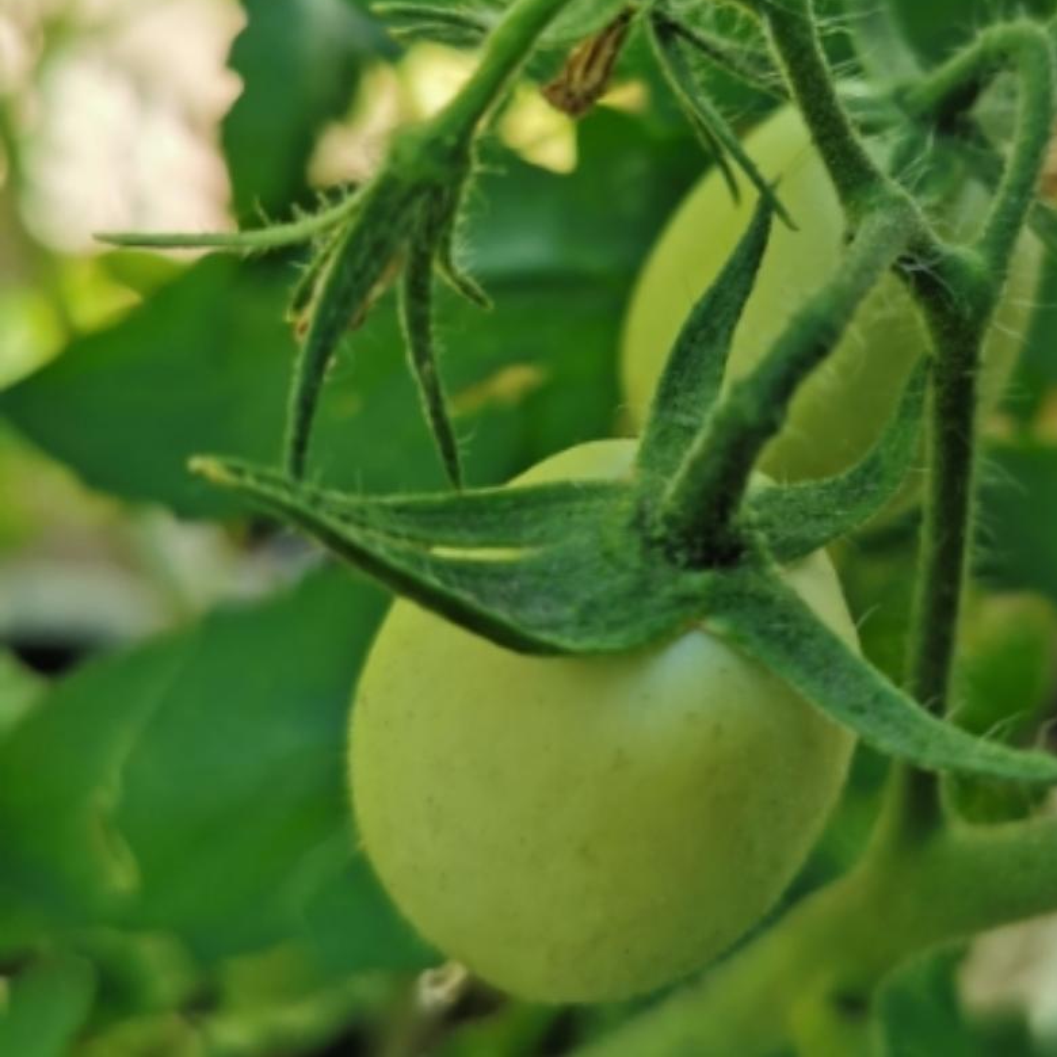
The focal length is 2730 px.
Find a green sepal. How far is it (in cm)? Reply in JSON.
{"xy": [496, 577], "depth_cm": 16.1}
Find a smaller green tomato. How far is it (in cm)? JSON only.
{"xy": [586, 793], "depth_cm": 16.7}
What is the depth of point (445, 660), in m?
0.170
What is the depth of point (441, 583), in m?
0.154
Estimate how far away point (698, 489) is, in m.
0.160
